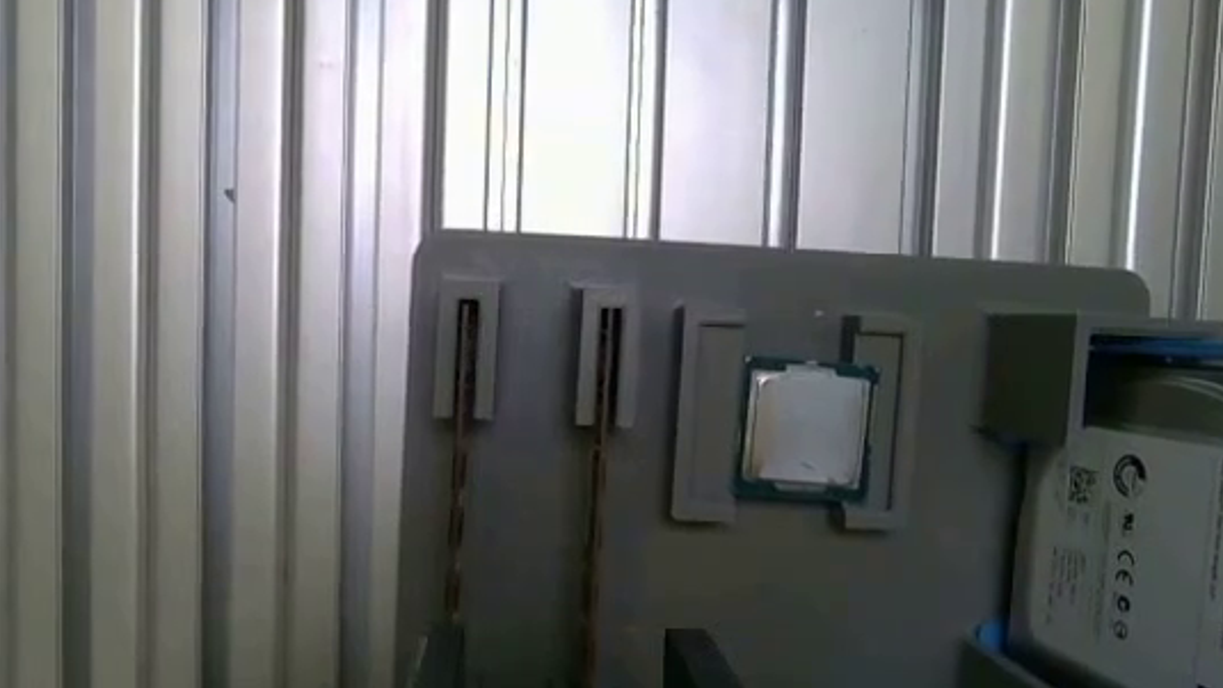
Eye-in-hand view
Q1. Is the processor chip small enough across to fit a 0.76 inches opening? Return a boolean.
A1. false

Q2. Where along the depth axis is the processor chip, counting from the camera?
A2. 9.3 inches

